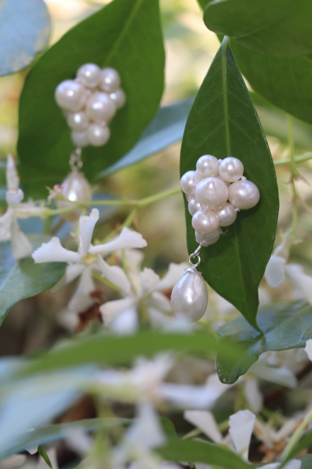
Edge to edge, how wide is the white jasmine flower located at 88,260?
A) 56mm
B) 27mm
B
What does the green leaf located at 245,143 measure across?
21mm
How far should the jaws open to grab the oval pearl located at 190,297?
8mm
